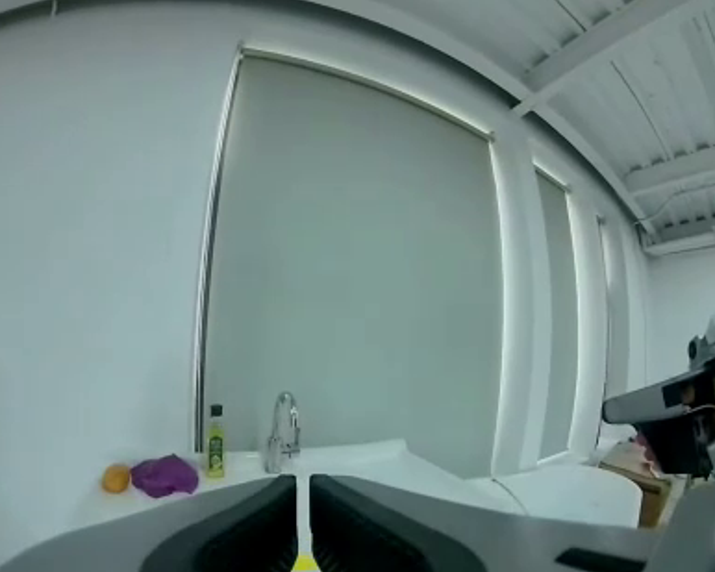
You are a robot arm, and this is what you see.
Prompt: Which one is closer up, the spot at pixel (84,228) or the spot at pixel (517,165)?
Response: The spot at pixel (84,228)

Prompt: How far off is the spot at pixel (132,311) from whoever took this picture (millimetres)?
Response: 626 mm

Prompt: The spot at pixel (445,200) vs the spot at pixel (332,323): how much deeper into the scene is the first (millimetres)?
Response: 471 mm

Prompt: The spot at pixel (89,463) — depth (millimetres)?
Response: 455 mm

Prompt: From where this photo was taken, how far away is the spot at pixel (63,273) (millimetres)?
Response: 544 mm

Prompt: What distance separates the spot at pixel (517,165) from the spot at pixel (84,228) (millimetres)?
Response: 2241 mm

